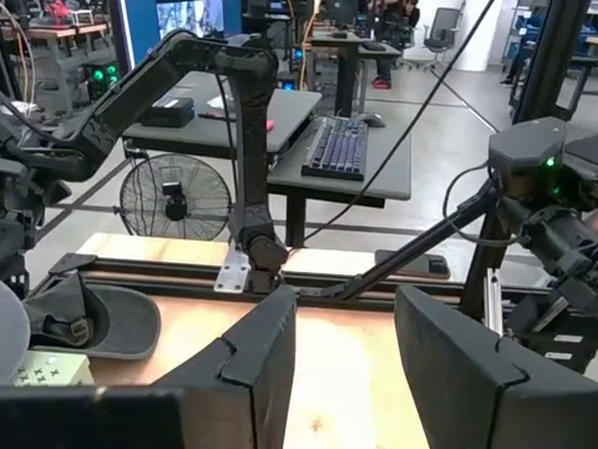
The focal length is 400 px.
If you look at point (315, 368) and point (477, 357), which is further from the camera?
point (315, 368)

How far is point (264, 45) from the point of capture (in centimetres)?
51.1

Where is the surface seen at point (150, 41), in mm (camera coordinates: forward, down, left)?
(978, -441, 360)

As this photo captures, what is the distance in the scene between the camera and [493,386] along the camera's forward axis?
60 mm

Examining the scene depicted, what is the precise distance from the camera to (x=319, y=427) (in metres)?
0.505

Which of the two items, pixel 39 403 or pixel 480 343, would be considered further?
pixel 480 343

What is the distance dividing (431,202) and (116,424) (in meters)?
3.032

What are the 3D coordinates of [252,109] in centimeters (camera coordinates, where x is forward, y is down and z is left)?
(54.0, -15.4, 6.2)

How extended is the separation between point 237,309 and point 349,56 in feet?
10.138

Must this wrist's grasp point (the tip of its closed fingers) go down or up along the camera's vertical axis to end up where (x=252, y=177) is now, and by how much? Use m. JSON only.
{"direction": "up", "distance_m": 0.089}

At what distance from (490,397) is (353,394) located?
53.1 cm

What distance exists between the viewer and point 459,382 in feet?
0.230

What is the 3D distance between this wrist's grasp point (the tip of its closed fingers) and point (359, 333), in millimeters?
570

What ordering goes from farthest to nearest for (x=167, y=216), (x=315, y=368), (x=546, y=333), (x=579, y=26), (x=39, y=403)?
(x=167, y=216) > (x=546, y=333) > (x=315, y=368) > (x=579, y=26) > (x=39, y=403)

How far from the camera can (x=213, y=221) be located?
2.155 m

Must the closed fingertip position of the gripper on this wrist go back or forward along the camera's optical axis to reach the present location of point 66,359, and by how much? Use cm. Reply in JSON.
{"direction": "forward", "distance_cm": 28.4}

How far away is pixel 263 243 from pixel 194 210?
155.2 cm

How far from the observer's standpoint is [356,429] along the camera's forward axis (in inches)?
19.82

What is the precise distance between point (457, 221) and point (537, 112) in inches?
7.20

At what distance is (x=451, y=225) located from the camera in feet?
2.020

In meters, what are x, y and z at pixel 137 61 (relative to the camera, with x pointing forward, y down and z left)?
(0.934, -0.375, 0.372)

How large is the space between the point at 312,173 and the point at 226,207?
3.978 feet

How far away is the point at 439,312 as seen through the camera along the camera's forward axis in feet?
0.284

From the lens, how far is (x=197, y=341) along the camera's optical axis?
2.047 ft

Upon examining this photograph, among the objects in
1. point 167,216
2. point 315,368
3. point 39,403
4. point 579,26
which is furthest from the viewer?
point 167,216

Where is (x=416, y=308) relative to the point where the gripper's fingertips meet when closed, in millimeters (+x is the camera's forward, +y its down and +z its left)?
(-21, -2, -14)
